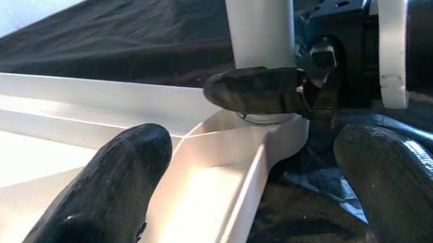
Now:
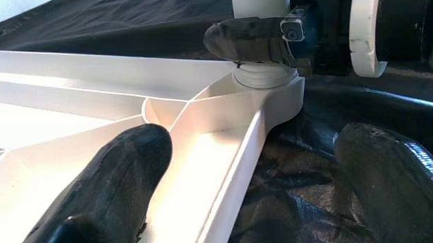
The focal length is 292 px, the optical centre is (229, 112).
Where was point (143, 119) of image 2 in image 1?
hidden
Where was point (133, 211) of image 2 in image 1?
on the gripper
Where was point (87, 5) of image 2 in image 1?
[83, 21]
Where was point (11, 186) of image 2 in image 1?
out of view
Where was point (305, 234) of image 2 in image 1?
out of view
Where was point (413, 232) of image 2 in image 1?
on the gripper
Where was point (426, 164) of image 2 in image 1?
on the gripper
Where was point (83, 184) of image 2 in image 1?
on the gripper
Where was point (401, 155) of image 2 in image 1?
on the gripper
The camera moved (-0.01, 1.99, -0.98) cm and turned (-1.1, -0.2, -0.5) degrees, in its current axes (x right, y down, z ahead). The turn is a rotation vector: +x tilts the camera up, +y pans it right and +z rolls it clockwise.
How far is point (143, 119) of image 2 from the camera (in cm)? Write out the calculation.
In image 1: hidden, so can't triangulate
Estimated depth ~ 19.9 cm
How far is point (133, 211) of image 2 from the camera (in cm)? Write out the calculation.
In image 1: it moves with the camera, so can't triangulate
Estimated depth ~ 7.5 cm
